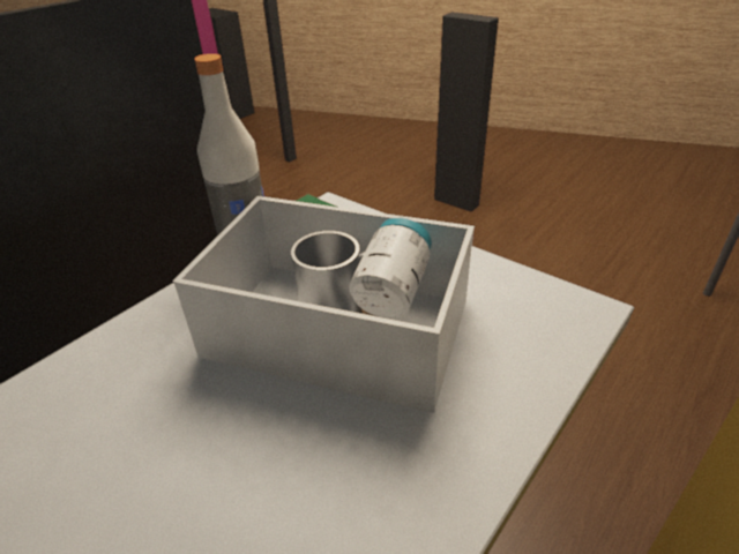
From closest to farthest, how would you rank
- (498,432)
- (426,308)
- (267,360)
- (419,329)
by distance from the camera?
(419,329) < (498,432) < (267,360) < (426,308)

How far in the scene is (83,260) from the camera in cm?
100.5

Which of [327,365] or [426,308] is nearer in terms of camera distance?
[327,365]

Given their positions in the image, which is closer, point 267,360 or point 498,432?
point 498,432

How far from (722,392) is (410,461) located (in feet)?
4.594

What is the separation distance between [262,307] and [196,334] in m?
0.118

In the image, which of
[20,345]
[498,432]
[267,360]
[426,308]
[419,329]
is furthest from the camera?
[20,345]

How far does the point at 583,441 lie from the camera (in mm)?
1424

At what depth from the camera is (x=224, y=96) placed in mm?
671

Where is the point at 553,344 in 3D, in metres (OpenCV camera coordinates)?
(0.229, 0.084, 0.664)

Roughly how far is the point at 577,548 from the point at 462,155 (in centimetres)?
154.3

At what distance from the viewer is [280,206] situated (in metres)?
0.734

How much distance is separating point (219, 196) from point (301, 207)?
0.112 metres

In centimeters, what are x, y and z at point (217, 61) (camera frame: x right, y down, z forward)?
(-18.4, -26.0, 64.6)

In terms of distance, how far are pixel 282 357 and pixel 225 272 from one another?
0.484 ft

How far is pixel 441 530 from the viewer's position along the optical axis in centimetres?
48.3

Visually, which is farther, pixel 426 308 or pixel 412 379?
pixel 426 308

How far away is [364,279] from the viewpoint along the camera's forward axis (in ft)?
1.890

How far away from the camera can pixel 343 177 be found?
8.845ft

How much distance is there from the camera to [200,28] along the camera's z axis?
8.103ft

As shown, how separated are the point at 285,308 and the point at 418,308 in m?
0.222

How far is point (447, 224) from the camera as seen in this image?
66.9 centimetres

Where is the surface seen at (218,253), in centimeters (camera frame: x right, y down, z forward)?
(-18.6, -2.9, 66.2)
